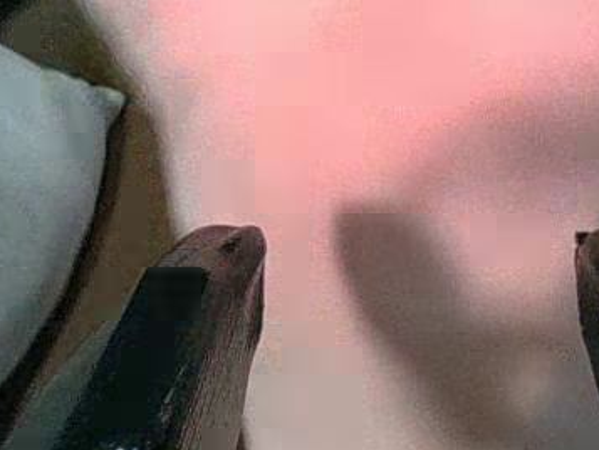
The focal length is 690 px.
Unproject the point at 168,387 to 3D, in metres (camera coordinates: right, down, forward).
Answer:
(-0.012, 0.015, 0.067)

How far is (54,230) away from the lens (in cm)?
37.4

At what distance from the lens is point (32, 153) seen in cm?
37.0

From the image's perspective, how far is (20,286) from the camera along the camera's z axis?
0.359 meters

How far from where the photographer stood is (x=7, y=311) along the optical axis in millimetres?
355

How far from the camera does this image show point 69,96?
0.406m

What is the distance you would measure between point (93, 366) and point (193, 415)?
1.1cm

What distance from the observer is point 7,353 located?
14.28 inches

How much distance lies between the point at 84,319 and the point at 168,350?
0.340 metres

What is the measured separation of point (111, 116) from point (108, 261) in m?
0.091

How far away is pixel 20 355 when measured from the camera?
37.6 centimetres

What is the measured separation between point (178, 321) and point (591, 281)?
0.061 metres

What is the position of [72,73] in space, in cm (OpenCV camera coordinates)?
(-14.9, -10.1, 46.8)

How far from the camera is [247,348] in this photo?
100mm

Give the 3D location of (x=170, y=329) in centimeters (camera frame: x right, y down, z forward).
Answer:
(-1.3, 1.1, 7.2)

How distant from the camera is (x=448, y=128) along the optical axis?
0.131 meters
